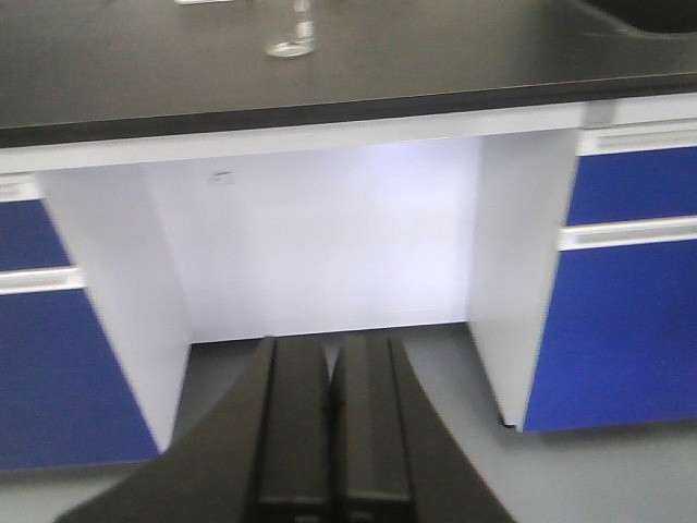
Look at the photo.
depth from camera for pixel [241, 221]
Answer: 1098 mm
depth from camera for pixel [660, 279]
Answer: 795 mm
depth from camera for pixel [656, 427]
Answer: 1098 mm
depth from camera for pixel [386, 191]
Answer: 1081 mm
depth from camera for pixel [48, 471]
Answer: 1075 mm
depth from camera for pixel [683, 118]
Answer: 625 mm
